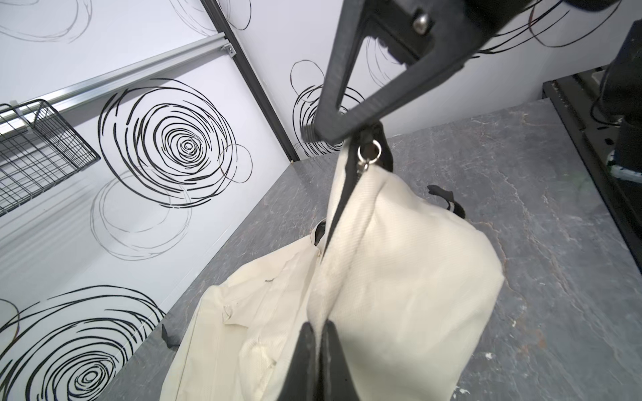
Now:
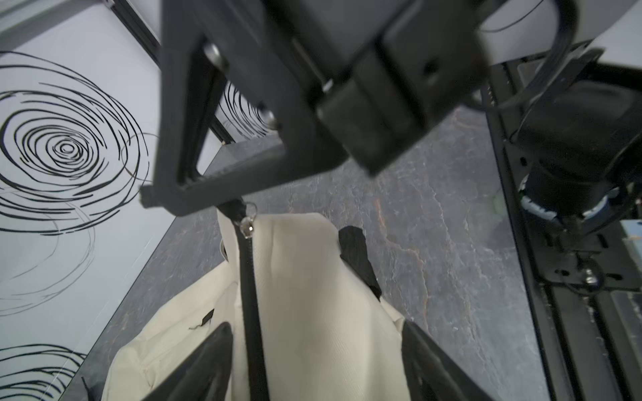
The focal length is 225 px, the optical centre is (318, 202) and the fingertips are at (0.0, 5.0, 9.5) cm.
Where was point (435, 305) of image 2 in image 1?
[515, 265]
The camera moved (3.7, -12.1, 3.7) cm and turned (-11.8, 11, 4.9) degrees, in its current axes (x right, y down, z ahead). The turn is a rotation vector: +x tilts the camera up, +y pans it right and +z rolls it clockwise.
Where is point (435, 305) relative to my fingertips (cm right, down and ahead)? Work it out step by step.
Same point in image 1: (515, 265)
Lens distortion: small
With the camera's turn undone = (515, 265) rotated by (11.8, -11, -4.9) degrees = (447, 200)
Parallax in y = 200 − 305 = -105 px
Pixels from centre = 200 − 202 = -2 px
Depth = (focal length × move down − pixels from centre × move ahead) / parallax = (225 × (-12.1) − (-2) × 3.7) / (-105) = (-2722.5 − (-7.4)) / (-105) = -2715.1 / (-105) = 25.9 cm
Right of the camera ≈ 13.5 cm
Down from the camera ≈ 11.1 cm
From the fingertips = (right, down, depth) − fingertips = (13.5, 11.1, 25.9) − (0.0, 5.0, 9.5) = (13.5, 6.1, 16.4) cm
Between the fingers? no
